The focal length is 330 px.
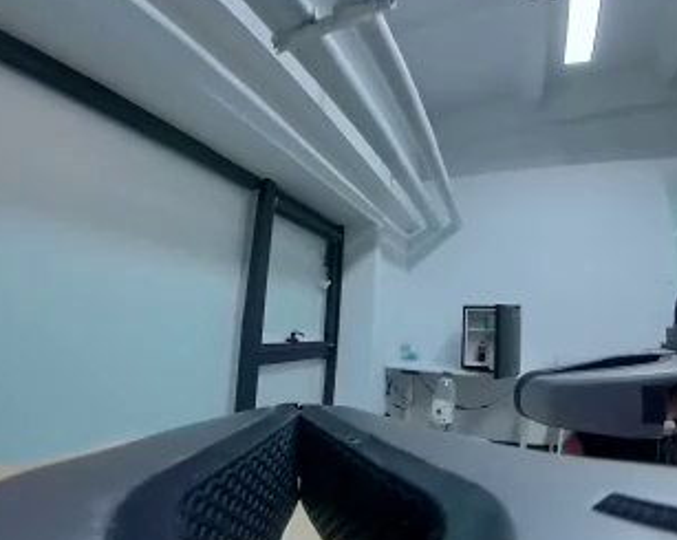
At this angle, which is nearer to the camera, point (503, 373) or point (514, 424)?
point (503, 373)

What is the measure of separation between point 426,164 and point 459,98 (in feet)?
6.04

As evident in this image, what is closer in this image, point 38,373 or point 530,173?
point 38,373

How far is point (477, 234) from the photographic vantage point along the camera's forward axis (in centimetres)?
309.3

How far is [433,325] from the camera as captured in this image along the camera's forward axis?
10.228ft

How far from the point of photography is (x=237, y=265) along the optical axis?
5.212 ft

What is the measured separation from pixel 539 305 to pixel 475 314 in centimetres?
76.7

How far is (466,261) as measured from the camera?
3.10 metres

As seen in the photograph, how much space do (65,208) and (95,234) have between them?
0.14 meters

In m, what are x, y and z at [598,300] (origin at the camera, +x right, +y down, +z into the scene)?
(2.258, 0.292, 2.549)

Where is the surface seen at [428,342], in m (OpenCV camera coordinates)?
(0.857, 0.691, 3.108)

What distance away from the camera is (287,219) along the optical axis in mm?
1936

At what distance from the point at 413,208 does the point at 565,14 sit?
1794 millimetres

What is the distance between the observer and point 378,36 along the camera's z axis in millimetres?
968

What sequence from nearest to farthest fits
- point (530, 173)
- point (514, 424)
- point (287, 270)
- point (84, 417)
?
point (84, 417) < point (287, 270) < point (514, 424) < point (530, 173)

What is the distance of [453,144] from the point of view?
334.0 cm

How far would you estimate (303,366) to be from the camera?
2.14m

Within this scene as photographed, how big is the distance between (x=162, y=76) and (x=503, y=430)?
10.395 ft

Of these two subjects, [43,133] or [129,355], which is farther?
[129,355]

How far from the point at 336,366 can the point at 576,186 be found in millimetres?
2715

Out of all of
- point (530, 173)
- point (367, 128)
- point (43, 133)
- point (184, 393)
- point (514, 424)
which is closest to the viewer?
point (43, 133)

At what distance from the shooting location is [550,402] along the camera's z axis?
0.542ft

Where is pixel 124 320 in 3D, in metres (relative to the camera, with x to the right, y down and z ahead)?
(-0.760, 0.193, 1.046)
